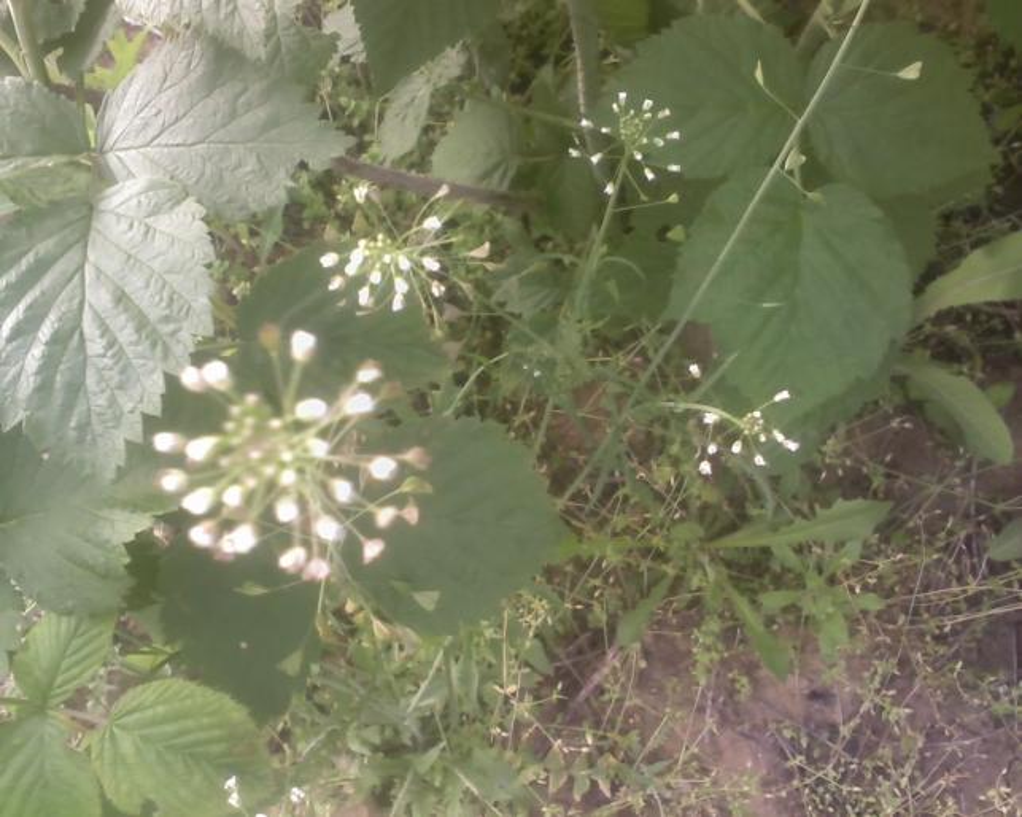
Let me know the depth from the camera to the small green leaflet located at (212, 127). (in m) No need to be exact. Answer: ~0.43 m
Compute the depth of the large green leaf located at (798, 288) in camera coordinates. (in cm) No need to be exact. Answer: ~51 cm
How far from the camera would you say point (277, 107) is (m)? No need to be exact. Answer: ~0.43 m
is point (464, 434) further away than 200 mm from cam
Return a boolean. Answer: True
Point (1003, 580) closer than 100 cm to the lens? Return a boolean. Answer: True
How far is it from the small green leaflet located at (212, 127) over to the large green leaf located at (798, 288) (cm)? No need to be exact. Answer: ~20 cm
